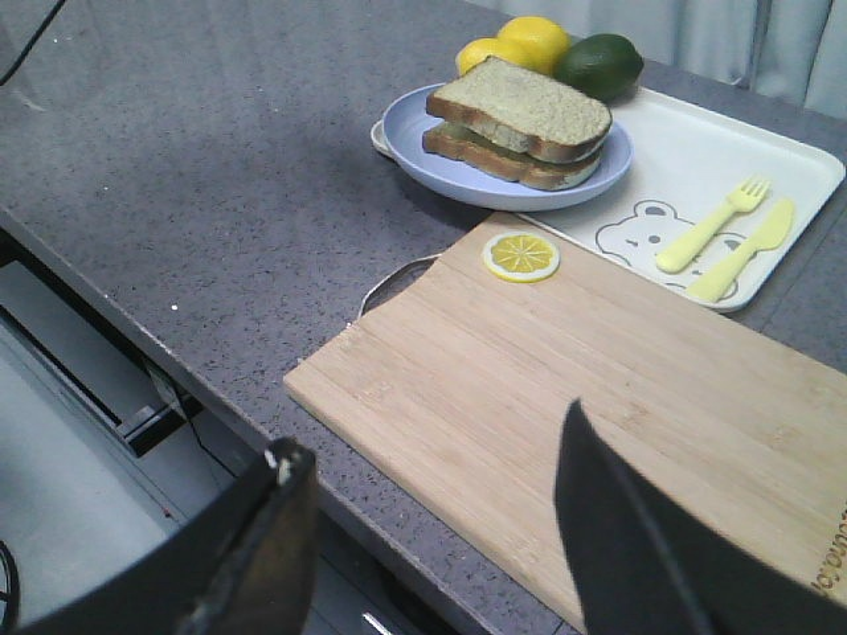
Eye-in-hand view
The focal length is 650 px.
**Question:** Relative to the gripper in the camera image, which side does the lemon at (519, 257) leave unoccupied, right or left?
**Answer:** left

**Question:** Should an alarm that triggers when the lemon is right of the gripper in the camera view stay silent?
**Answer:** no

